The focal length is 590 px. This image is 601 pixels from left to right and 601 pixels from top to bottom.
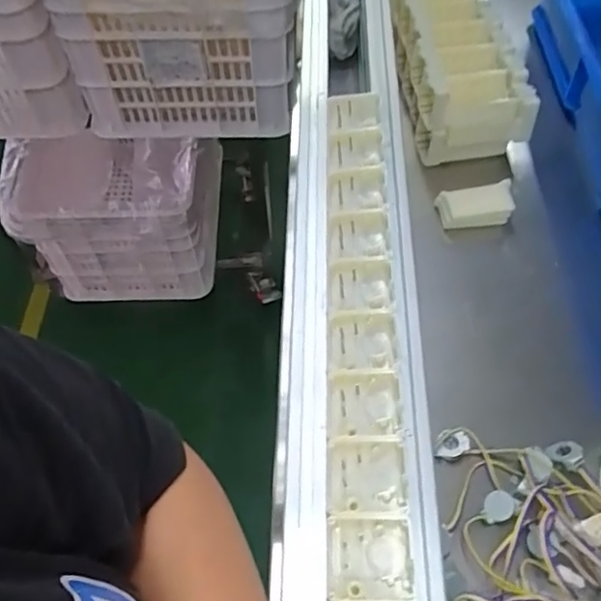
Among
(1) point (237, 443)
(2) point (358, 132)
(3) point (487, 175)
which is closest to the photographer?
(2) point (358, 132)

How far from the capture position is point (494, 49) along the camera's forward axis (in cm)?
73.1

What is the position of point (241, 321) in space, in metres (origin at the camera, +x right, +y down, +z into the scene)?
(-0.157, 0.055, 1.539)

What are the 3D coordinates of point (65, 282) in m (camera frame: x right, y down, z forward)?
(-0.565, -0.043, 1.392)

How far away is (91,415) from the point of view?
258 mm

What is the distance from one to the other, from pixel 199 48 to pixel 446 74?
425mm

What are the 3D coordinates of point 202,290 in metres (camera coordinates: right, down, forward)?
(-0.246, -0.025, 1.461)

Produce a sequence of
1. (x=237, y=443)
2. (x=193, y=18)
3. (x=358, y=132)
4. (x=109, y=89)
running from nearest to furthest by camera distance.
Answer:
(x=358, y=132) → (x=193, y=18) → (x=109, y=89) → (x=237, y=443)

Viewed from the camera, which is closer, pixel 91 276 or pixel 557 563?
pixel 557 563

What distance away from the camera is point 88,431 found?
25.3 cm

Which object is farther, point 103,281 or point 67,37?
point 103,281

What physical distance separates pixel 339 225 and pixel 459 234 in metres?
0.226

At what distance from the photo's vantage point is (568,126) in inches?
30.93

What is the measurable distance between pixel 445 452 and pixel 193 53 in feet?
2.366

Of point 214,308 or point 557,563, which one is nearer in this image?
point 557,563

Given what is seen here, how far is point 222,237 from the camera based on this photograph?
1798 mm

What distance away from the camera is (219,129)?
1.046 meters

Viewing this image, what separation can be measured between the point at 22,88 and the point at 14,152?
36.9 centimetres

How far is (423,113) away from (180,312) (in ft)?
3.153

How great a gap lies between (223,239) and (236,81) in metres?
0.893

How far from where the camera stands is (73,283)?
1.388 meters

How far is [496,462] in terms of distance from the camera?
1.753 feet

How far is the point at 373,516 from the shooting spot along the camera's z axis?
374mm
